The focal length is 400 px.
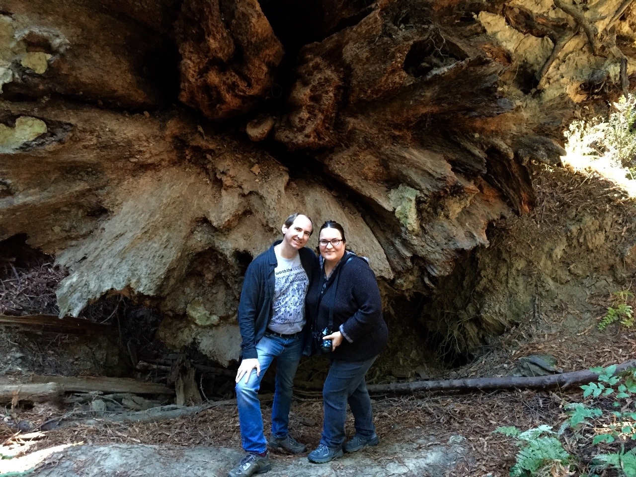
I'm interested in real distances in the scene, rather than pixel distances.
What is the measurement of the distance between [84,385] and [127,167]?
2.62 meters

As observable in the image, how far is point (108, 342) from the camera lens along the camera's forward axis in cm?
550

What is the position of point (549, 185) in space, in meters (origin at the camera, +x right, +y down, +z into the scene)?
(3.33, -0.77, 5.72)

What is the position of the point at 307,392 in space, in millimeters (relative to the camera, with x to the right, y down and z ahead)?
(-133, 2007, 5164)

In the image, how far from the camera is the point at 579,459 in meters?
3.02

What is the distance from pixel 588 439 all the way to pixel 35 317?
5.87 metres

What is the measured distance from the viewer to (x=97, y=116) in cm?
390

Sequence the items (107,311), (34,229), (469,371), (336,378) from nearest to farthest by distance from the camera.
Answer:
(336,378)
(34,229)
(469,371)
(107,311)

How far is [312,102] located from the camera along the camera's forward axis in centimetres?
416

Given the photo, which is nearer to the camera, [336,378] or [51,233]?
[336,378]

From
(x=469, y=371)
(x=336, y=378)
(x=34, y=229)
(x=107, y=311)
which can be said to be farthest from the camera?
(x=107, y=311)

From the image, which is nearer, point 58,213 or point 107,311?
point 58,213

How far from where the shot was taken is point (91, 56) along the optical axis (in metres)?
3.71

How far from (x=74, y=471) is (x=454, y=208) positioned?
4350mm

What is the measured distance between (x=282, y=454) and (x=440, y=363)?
311cm

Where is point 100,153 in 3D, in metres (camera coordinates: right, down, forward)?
(-2.17, -0.84, 3.95)

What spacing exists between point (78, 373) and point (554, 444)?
507cm

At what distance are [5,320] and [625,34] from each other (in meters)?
9.42

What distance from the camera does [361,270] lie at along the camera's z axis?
3148 millimetres

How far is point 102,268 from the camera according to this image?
12.8ft

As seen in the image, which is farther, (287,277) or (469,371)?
(469,371)

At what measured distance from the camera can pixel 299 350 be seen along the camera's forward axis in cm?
356

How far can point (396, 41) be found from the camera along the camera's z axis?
384cm
